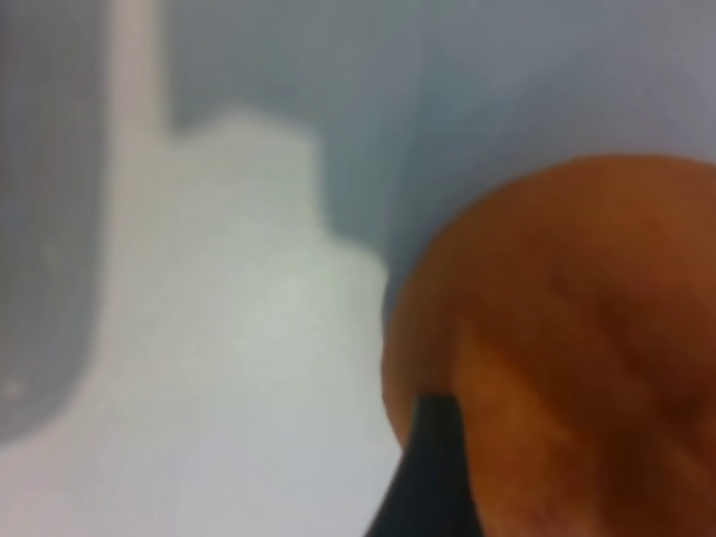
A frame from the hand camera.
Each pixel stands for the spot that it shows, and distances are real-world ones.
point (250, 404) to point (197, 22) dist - 6.3 cm.
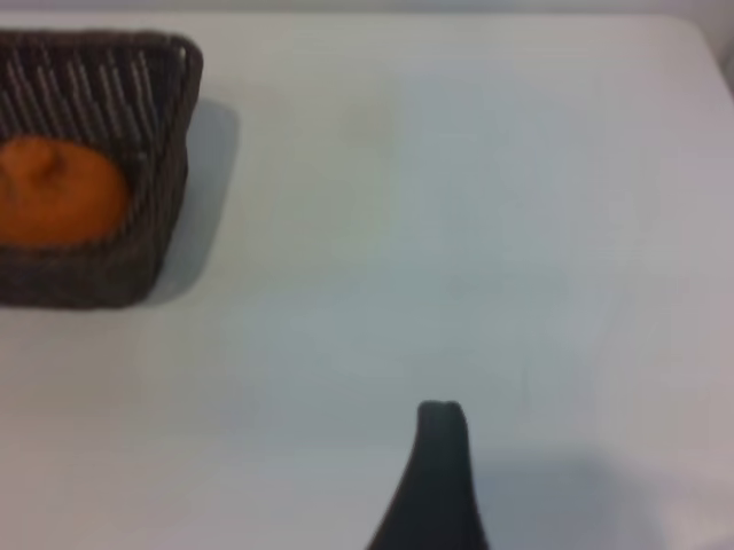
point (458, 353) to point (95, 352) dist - 22.7 cm.
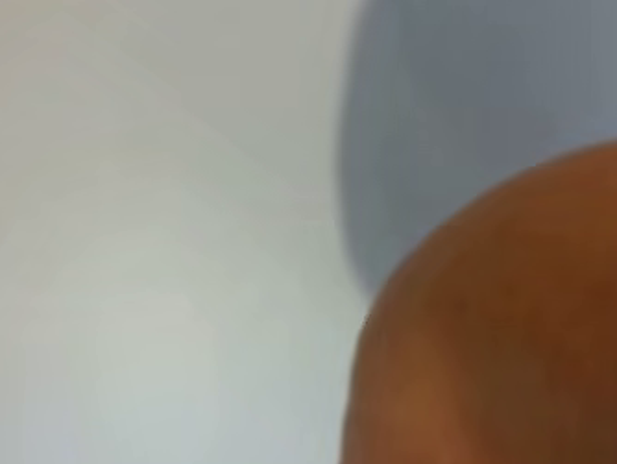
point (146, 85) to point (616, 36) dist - 5.8 cm.
